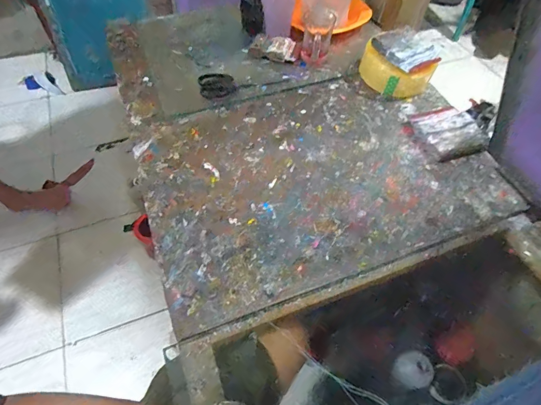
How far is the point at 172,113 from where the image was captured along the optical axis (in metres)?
0.687

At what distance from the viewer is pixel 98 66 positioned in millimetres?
1679

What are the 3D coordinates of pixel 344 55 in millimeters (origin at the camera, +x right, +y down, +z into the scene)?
(169, -337, 794)

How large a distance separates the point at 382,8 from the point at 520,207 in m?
0.631

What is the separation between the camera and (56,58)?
1671 mm

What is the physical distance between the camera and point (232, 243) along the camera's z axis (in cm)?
53.0

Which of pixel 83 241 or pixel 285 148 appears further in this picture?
pixel 83 241

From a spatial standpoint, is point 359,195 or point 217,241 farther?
point 359,195

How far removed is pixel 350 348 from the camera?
848 millimetres

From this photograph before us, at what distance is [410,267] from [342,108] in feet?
1.150

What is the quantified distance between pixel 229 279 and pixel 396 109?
19.03 inches

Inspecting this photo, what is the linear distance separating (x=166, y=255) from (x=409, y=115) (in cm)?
53.2

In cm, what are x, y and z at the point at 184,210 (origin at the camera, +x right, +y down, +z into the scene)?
(-13.8, 1.3, 55.9)

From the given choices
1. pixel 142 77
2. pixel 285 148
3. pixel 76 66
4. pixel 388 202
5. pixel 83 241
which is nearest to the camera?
pixel 388 202

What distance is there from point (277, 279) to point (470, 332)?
0.599 metres

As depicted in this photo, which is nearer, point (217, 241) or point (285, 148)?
point (217, 241)

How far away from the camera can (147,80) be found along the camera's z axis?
2.438 ft

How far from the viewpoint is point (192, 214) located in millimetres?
555

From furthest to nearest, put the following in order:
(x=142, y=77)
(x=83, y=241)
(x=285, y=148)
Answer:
(x=83, y=241)
(x=142, y=77)
(x=285, y=148)

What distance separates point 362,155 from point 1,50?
1.896 meters

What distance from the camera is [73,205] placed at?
4.095 feet

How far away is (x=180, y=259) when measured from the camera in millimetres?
512

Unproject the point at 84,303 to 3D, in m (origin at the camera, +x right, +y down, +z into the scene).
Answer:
(-0.568, 0.311, 1.059)
